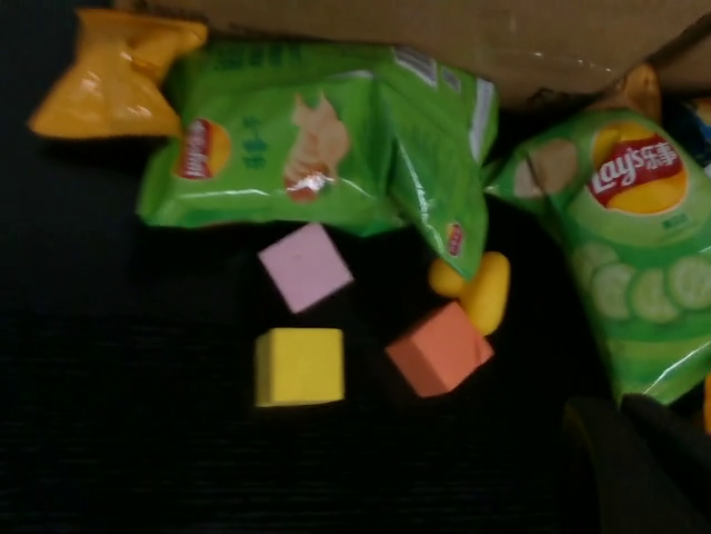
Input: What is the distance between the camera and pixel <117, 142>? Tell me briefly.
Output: About 35.3 centimetres from the camera.
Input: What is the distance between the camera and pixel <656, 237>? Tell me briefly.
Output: About 40.2 centimetres from the camera.
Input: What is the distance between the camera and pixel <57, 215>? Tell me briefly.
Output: About 33.1 centimetres from the camera.
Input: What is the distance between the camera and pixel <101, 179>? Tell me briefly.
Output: About 34.4 centimetres from the camera.
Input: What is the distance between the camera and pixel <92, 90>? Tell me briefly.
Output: About 32.7 centimetres from the camera.
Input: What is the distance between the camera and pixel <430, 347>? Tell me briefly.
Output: About 36.5 centimetres from the camera.
